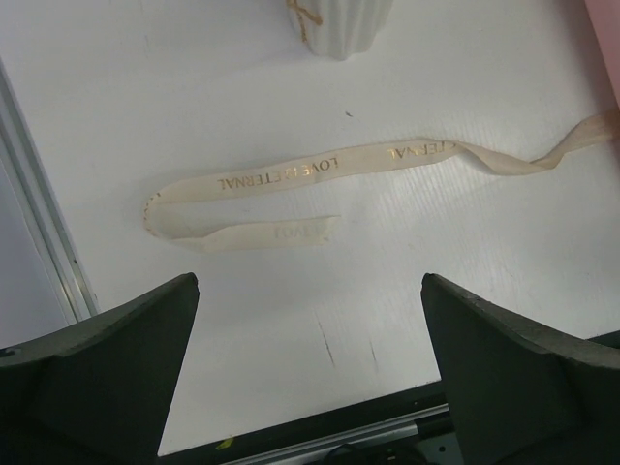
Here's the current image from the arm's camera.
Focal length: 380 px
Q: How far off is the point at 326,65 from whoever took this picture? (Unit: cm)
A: 32.9
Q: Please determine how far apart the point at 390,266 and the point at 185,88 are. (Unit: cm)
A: 24.6
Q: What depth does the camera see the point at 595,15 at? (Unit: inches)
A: 12.1
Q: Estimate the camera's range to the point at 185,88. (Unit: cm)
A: 33.7
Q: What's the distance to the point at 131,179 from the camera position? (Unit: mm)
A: 352
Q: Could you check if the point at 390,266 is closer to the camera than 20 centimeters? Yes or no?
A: no
